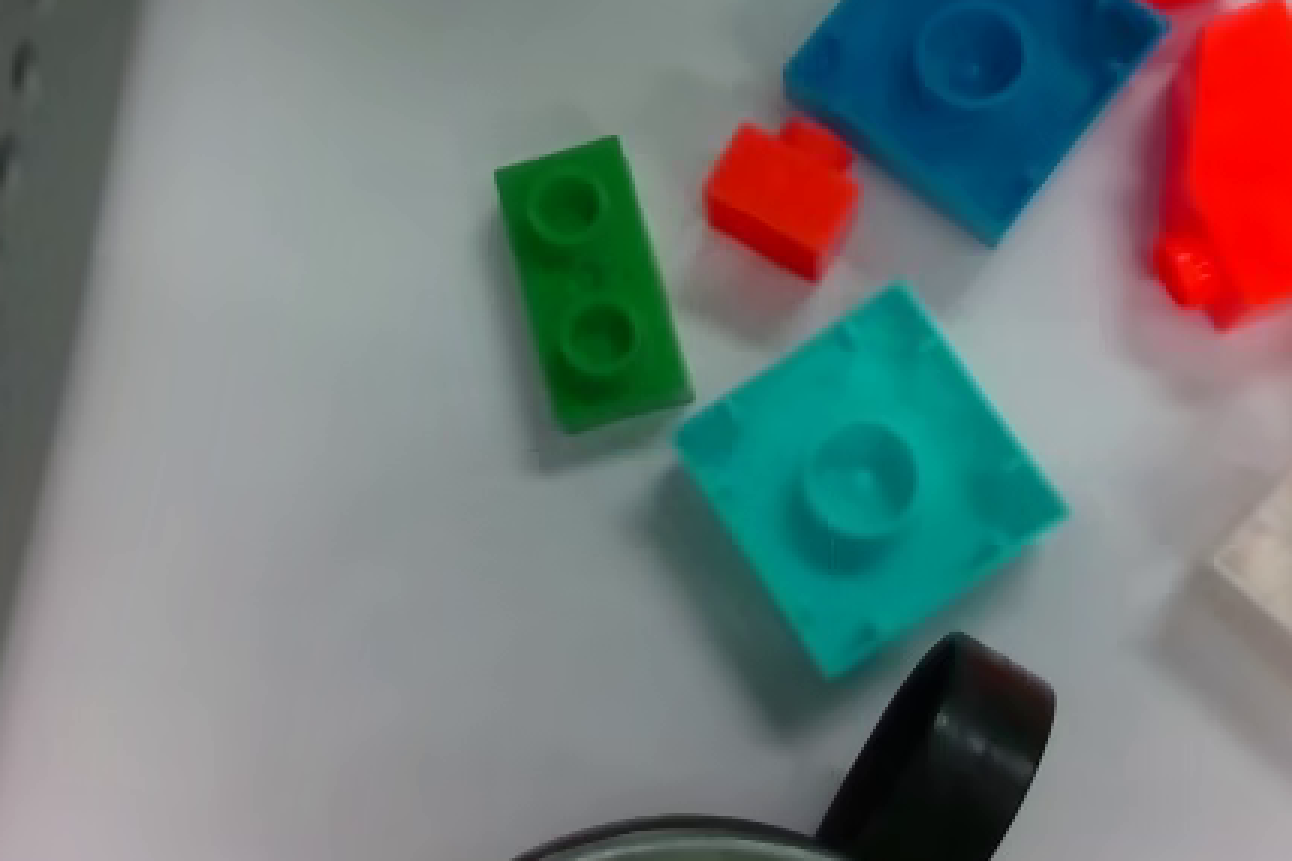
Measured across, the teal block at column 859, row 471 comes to 0.031 m.
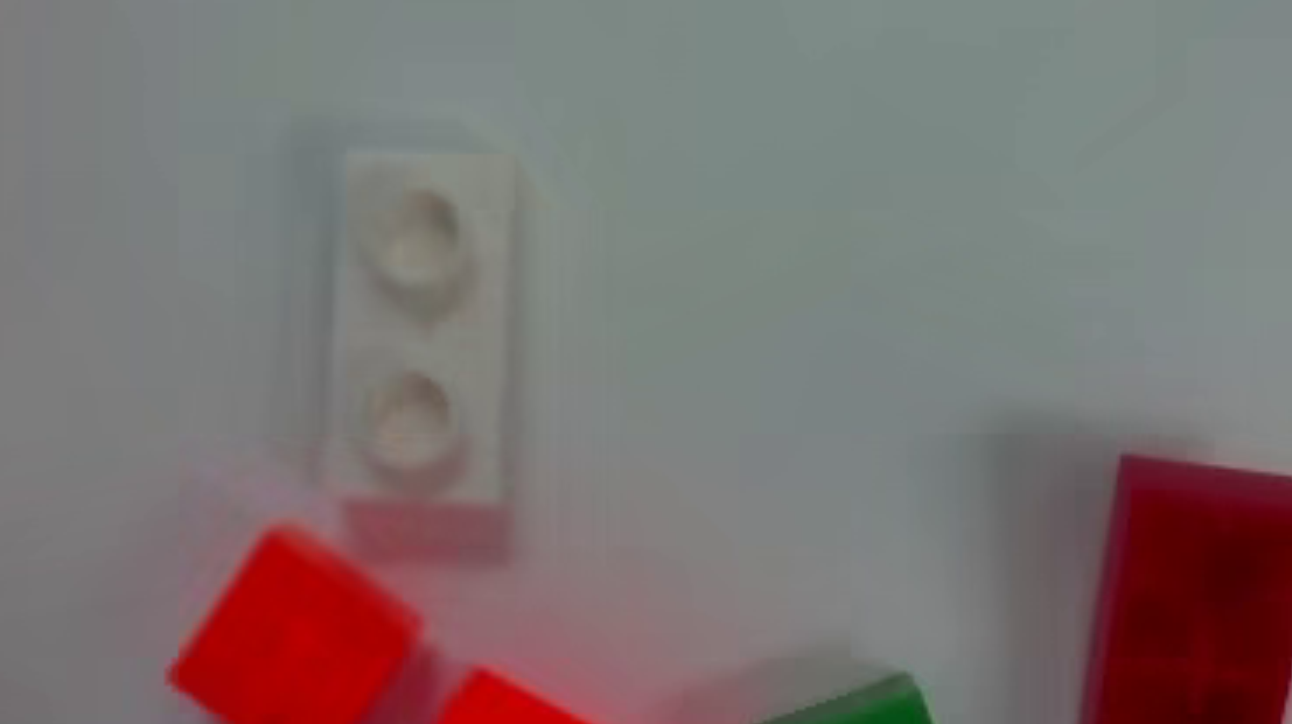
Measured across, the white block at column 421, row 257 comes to 0.016 m.
